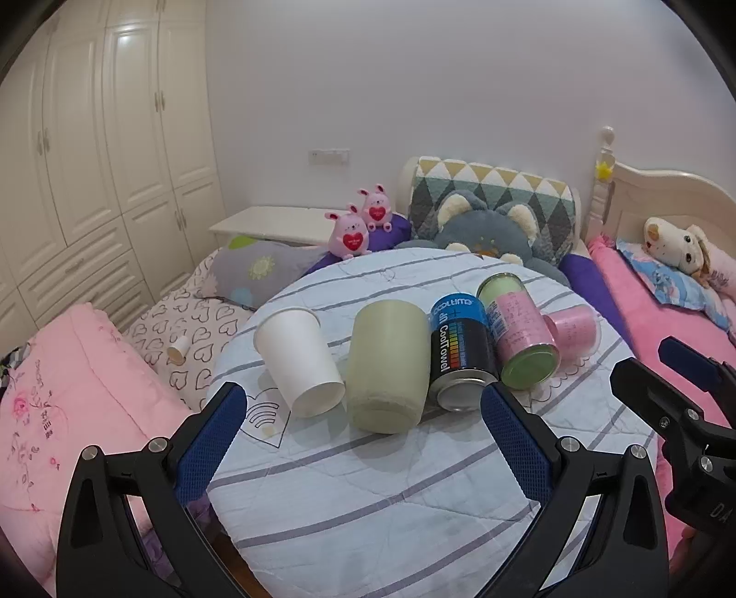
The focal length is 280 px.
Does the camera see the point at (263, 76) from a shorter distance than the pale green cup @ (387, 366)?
No.
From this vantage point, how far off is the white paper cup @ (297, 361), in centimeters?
From the lens, the white paper cup @ (297, 361) is about 23.0 centimeters away.
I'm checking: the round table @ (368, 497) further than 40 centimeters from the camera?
No.
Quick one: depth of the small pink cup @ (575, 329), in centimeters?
The camera is separated from the small pink cup @ (575, 329) by 24.8 centimeters.
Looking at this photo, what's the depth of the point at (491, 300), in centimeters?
The z-distance from the camera to the point at (491, 300) is 30.0 centimeters.
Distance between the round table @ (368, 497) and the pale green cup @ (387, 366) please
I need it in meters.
A string stretched from the round table @ (368, 497) to the pale green cup @ (387, 366) would measure 0.107 meters.
